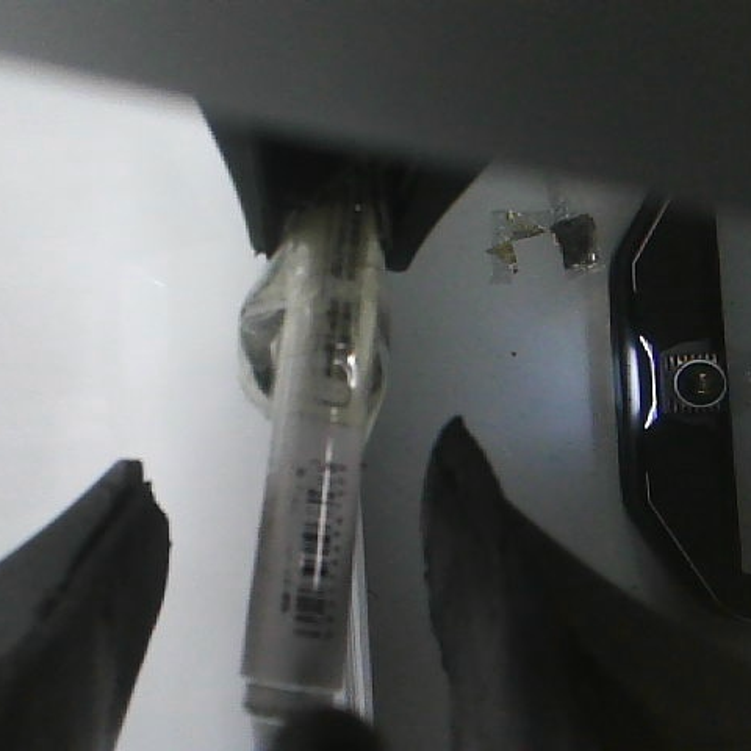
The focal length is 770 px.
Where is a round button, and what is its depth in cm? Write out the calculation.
Position in the image: (701, 382)
Opposite edges: (675, 384), (726, 384)
Span in the image = 726 − 675 = 51 px
Actual span ≈ 5.1 cm
Depth = focal length × actual span / span in the image = 770 × 5.1 / 51 = 77.0 cm
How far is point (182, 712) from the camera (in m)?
0.329
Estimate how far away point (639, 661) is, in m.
0.071
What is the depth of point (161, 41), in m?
0.062
